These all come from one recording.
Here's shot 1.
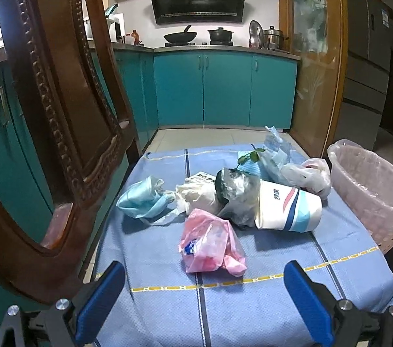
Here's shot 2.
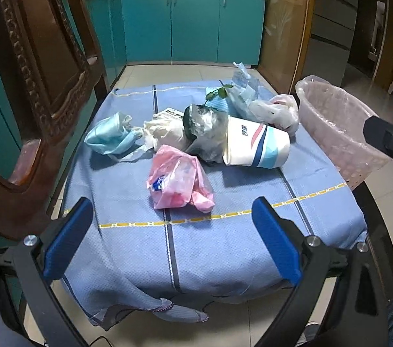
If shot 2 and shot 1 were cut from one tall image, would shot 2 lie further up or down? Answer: Down
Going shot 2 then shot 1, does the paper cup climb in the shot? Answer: No
